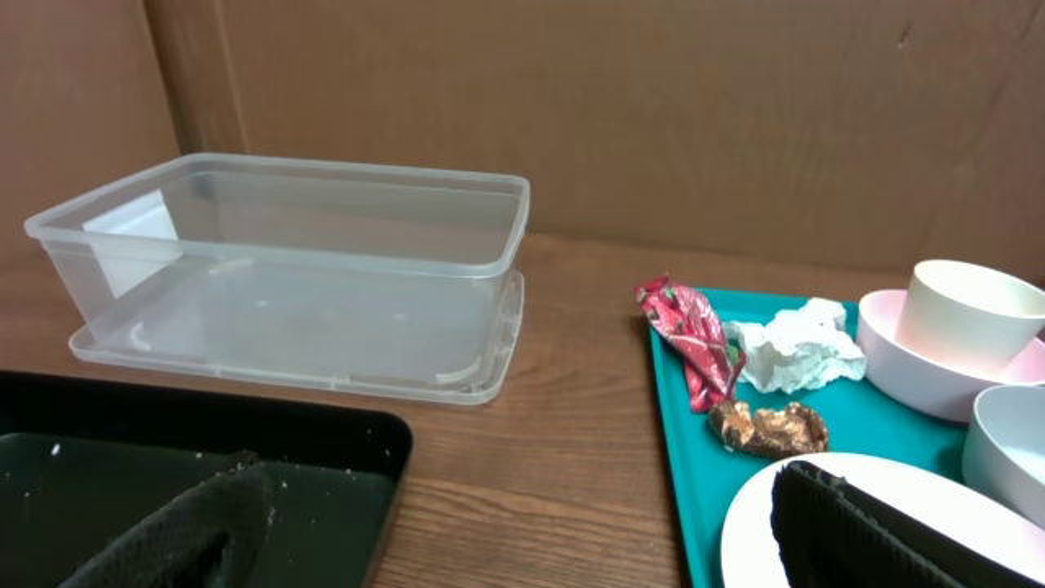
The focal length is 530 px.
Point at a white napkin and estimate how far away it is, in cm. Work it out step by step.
Pixel: (800, 348)
Edges: (786, 311), (807, 388)
Size in the image = √((807 - 786)² + (388 - 311)²) = 80 px
Physical size ≈ 5.7 cm
Depth = focal length · physical size / size in the image = 530 · 5.7 / 80 = 37.8 cm
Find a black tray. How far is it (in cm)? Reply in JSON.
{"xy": [110, 446], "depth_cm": 31.0}
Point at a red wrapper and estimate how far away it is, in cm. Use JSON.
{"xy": [676, 307], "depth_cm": 43.3}
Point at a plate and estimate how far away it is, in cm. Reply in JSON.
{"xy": [923, 495], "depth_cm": 28.1}
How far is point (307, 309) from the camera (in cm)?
34.5
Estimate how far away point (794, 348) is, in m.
0.364
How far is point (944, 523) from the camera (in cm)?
27.3
